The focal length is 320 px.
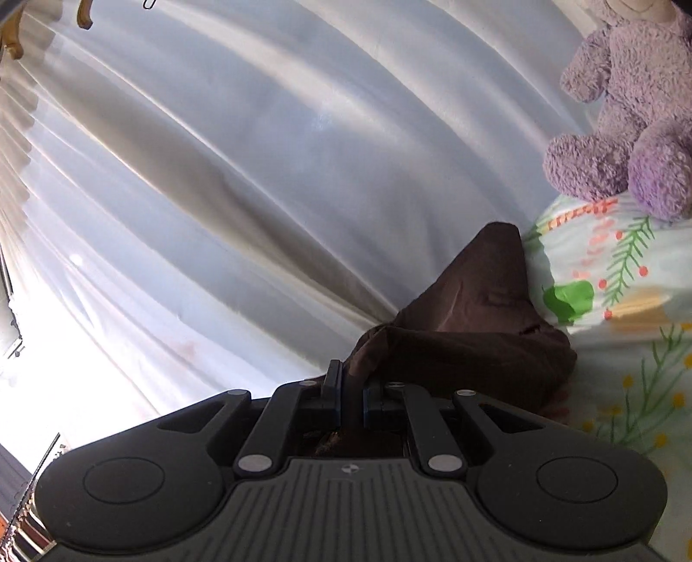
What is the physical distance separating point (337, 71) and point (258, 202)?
313 millimetres

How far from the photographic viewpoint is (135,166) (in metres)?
0.61

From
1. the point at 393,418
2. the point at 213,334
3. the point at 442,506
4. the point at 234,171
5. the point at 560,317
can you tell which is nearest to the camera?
the point at 442,506

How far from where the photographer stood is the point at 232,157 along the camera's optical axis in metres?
0.59

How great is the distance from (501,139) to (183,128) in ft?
2.15

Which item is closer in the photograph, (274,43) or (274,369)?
(274,43)

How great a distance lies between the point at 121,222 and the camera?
720 mm

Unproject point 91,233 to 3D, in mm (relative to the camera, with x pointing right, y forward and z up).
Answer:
(-834, 760, 173)

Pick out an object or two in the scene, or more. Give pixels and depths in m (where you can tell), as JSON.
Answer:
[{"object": "purple plush toy", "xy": [627, 108]}, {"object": "sheet", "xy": [627, 303]}, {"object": "curtain", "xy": [260, 173], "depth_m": 0.603}]

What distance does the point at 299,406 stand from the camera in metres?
0.08

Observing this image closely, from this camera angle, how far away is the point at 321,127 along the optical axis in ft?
1.77

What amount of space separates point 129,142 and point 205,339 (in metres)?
0.62

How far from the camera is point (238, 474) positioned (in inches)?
2.01

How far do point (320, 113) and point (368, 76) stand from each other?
0.11 meters

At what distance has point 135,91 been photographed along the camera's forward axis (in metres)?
0.53

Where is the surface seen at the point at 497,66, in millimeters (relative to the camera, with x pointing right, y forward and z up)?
(245, 402, 373)

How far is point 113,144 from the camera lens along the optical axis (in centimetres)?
58.7

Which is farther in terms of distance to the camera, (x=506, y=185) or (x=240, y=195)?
(x=240, y=195)
